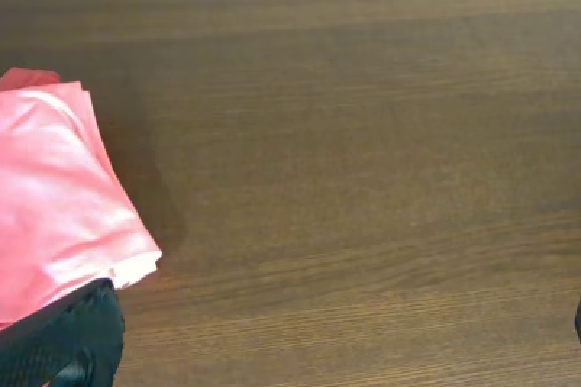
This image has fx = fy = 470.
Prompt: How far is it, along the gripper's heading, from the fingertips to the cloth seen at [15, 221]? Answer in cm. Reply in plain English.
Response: Along the tool axis, the cloth seen at [15, 221] sits beyond the tool tip by 17.0 centimetres.

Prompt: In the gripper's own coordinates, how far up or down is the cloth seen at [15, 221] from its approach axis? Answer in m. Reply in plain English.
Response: The TCP, moving up or down in gripper coordinates to center on the cloth seen at [15, 221], needs to go 0.106 metres down.

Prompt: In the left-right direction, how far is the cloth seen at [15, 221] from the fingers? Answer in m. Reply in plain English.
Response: With respect to the gripper tips, the lateral displacement of the cloth seen at [15, 221] is 0.215 metres left.

